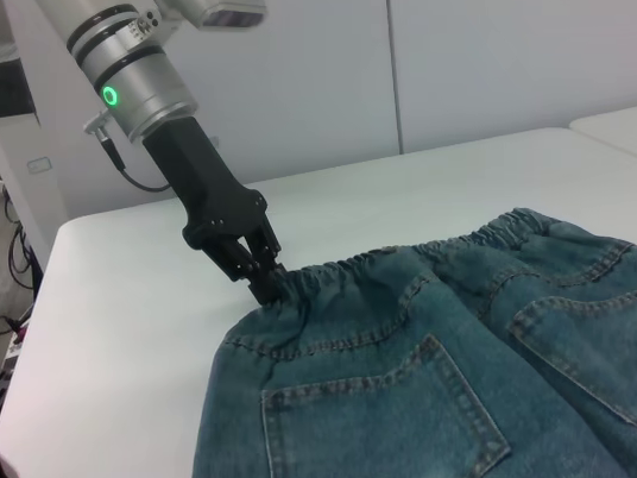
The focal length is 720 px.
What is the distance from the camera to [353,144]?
2.649ft

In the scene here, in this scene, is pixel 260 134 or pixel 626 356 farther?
pixel 260 134

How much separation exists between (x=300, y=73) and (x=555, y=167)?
0.279 metres

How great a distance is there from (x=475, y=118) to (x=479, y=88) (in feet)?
0.113

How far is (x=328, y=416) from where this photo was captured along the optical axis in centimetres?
39.4

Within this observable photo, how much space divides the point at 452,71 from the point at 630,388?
0.493 meters

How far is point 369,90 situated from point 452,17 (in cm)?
11.6

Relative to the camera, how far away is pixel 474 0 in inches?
30.07

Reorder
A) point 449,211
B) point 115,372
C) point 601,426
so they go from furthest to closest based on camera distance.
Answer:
point 449,211
point 115,372
point 601,426

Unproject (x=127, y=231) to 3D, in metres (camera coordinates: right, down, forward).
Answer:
(-0.190, -0.008, 0.721)

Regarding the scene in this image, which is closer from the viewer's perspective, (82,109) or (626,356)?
(626,356)

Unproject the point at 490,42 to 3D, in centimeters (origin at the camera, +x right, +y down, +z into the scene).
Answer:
(18.8, -21.5, 78.7)

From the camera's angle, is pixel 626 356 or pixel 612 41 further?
pixel 612 41

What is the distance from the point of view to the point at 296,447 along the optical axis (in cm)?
37.6

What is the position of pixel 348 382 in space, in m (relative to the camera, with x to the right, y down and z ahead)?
(0.018, 0.083, 0.417)

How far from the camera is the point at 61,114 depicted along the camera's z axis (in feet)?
2.451

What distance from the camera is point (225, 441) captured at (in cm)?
37.5

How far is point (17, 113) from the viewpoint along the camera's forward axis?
140.7cm

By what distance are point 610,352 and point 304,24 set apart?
0.475m

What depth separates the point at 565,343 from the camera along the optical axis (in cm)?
39.5

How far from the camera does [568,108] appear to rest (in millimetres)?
841

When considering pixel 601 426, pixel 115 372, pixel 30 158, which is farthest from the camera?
pixel 30 158

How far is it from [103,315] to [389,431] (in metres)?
0.276
